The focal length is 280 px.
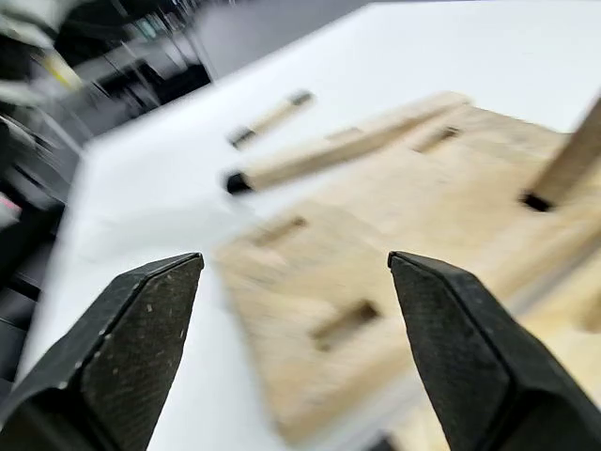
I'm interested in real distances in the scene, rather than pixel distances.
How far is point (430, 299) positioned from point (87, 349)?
7.6 centimetres

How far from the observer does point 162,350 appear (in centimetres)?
7.3

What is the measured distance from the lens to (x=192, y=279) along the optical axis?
0.301 ft

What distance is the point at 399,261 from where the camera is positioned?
0.093 metres

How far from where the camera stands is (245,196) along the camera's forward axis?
0.326 m

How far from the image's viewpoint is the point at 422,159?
0.736ft

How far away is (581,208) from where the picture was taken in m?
0.151

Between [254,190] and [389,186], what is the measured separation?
16.1cm

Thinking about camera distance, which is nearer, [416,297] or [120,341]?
[120,341]

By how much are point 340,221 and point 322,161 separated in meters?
0.111

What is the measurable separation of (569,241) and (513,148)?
8.3 centimetres

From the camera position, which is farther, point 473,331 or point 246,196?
point 246,196

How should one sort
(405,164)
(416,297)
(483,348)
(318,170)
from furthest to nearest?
(318,170) → (405,164) → (416,297) → (483,348)

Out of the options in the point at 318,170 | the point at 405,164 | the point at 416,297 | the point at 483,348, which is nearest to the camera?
the point at 483,348

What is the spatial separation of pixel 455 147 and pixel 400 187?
0.055m

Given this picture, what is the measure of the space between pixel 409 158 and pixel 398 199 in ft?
0.161

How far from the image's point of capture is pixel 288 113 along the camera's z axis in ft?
1.405

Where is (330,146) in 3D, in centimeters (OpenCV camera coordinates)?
(3.4, -10.0, 29.1)

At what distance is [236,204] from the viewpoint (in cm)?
32.1

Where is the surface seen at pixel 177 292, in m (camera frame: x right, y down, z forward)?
(-0.034, 0.014, 0.082)

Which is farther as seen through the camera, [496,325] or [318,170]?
[318,170]

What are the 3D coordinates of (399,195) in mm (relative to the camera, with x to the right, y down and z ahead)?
(74, -35, 206)

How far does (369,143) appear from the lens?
28.2 cm
